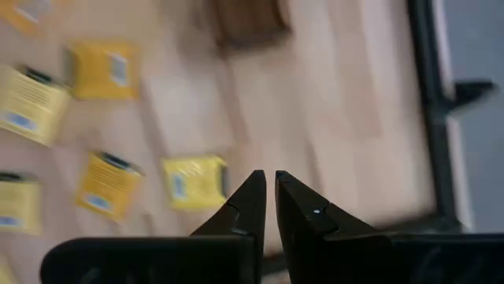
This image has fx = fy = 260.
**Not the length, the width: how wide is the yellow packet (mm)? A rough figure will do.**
about 72 millimeters

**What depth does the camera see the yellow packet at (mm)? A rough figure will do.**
about 316 millimeters

